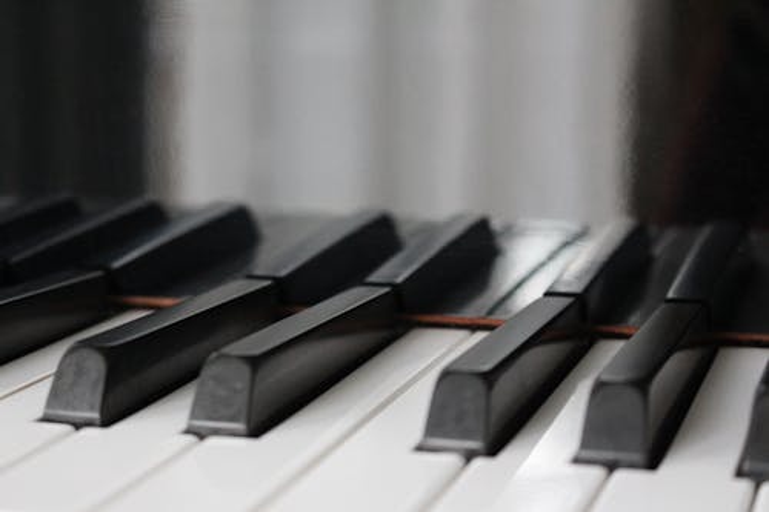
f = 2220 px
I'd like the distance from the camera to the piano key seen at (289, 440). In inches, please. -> 18.3 inches
